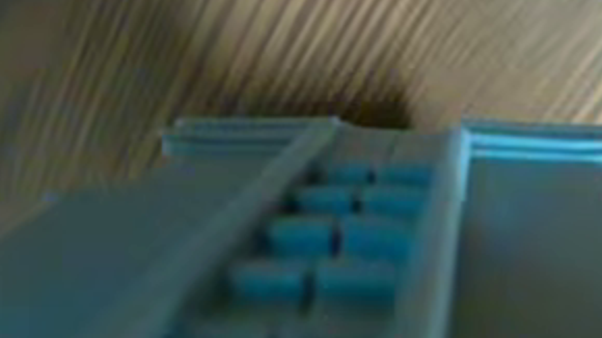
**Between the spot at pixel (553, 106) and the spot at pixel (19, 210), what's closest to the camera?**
the spot at pixel (553, 106)

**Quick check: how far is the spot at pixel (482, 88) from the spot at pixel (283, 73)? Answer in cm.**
~2.7cm

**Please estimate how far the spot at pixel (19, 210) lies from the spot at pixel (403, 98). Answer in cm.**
~6.4cm

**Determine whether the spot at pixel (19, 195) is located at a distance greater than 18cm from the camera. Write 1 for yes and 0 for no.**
0

